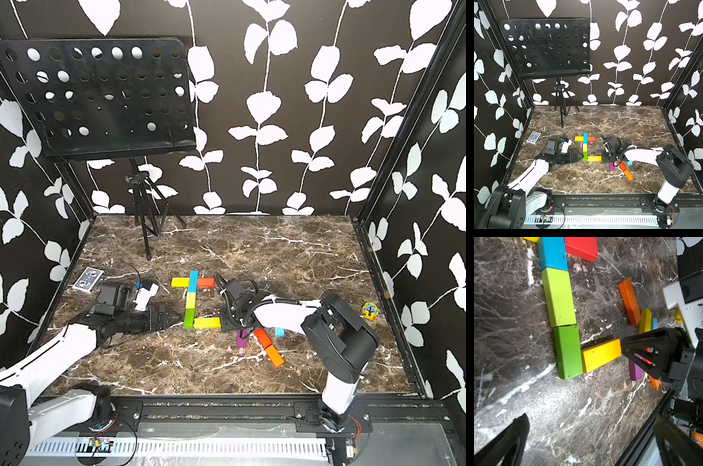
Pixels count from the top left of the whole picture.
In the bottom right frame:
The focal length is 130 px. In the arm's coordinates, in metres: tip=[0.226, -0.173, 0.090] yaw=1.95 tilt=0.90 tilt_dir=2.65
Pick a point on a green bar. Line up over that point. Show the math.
Green bar: at (568, 351)
Where the gripper would land: (543, 397)
Gap right in the image: about 0.024 m
Gap up in the image: about 0.050 m
Image right, in the arm's axes = (cos(yaw), sin(yaw)) = (cos(1.95), sin(1.95)) = (-0.370, 0.929)
Image up, in the arm's axes = (-sin(yaw), cos(yaw)) = (-0.929, -0.370)
Move = gap right * image right + gap up * image up = 0.024 * (-0.370, 0.929) + 0.050 * (-0.929, -0.370) = (-0.055, 0.004) m
New position = tip + move = (0.226, -0.173) + (-0.055, 0.004) = (0.171, -0.169) m
Distance to move = sqrt((-0.055)^2 + 0.004^2) = 0.055 m
Lined up to begin with (within 0.02 m)? 0.055 >= 0.02, so no
